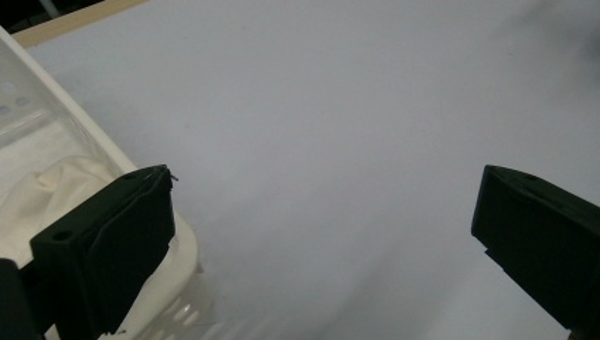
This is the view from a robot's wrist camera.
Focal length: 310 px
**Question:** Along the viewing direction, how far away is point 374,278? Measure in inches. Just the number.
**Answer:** 6.8

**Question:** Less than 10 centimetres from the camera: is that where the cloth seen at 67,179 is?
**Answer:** no

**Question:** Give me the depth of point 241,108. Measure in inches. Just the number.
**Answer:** 10.2

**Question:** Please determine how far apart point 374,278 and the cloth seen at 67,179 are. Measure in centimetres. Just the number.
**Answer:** 18.1

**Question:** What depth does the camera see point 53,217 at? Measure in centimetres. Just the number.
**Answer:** 16.6

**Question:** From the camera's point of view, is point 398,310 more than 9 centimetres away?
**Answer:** yes

